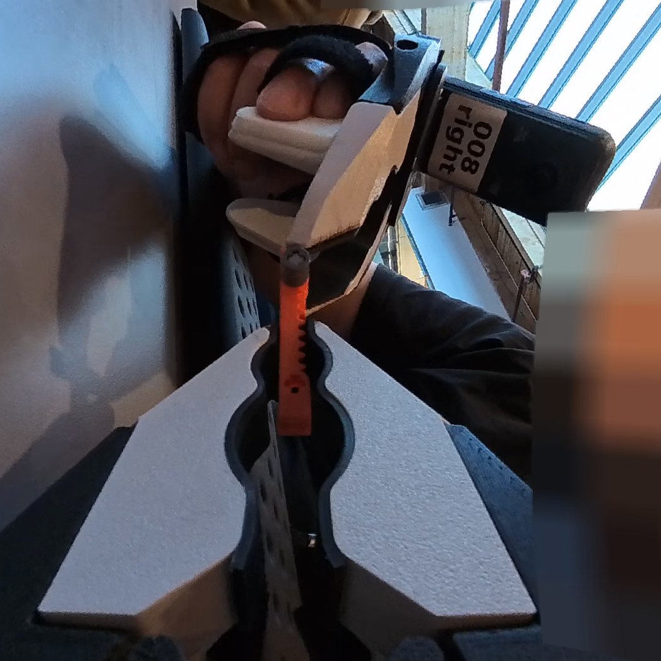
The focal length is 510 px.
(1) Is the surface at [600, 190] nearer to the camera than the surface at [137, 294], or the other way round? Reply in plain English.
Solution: In this photo, of the surface at [137, 294] and the surface at [600, 190], the one closer to the camera is the surface at [137, 294].
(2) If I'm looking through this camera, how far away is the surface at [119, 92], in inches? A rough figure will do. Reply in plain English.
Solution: The range from the camera to the surface at [119, 92] is 9 inches.
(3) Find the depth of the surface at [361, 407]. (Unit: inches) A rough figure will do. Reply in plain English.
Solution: The range from the camera to the surface at [361, 407] is 4 inches.
